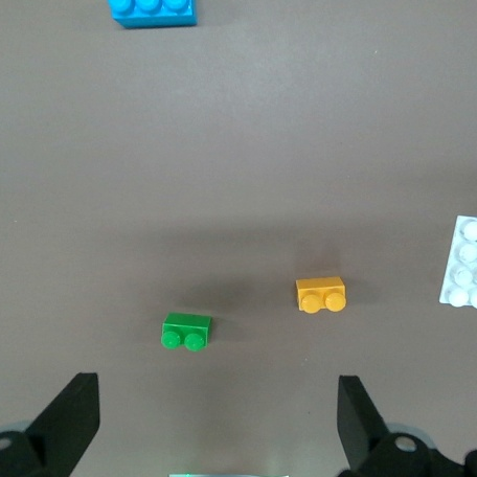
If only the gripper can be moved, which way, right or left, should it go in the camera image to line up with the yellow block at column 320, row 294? right
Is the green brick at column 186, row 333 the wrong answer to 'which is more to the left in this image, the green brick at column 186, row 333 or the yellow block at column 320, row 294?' no
